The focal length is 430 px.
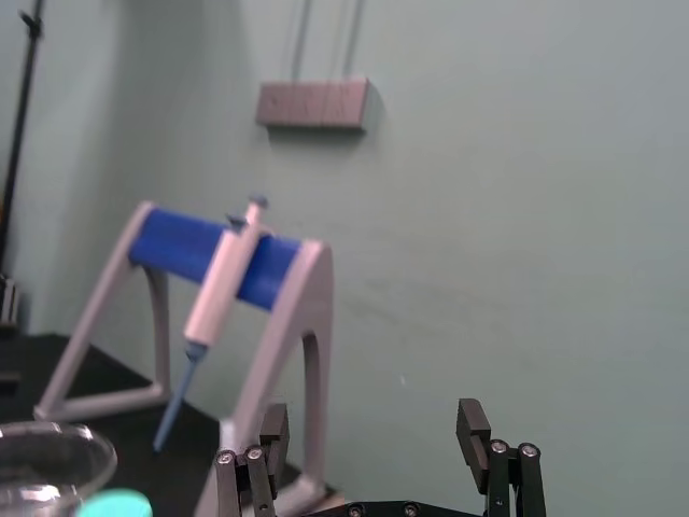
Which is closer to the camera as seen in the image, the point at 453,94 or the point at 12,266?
the point at 453,94

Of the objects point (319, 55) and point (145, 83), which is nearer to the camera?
point (319, 55)

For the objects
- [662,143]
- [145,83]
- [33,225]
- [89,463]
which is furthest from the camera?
[33,225]

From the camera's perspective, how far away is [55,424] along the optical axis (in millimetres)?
281

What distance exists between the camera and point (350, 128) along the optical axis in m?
0.803

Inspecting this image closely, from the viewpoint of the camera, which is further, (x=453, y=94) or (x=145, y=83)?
(x=145, y=83)

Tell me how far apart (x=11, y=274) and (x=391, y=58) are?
5.196 feet

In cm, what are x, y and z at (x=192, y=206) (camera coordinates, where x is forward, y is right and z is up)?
(104.4, -38.6, 14.6)

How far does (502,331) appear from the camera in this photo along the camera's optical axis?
2.161ft

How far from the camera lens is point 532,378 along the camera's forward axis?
632 mm

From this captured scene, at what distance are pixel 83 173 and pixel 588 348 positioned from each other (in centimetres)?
143.2

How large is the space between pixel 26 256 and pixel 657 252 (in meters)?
1.815

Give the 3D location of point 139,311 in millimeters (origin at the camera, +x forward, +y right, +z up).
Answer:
(1133, -562, -125)

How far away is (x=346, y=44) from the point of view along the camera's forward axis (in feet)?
2.729

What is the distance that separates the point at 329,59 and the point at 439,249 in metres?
0.452

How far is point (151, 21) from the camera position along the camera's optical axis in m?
1.167

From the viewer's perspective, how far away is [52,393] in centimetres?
48.4

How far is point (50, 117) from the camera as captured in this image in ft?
4.736

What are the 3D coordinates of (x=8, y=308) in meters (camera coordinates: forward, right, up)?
(1.434, -1.163, -0.148)

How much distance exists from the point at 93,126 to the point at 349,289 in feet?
3.434

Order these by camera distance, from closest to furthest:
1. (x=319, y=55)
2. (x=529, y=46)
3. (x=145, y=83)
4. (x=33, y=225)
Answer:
(x=529, y=46) < (x=319, y=55) < (x=145, y=83) < (x=33, y=225)

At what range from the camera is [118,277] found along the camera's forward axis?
50.9cm

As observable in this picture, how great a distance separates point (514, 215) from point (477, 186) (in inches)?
3.01
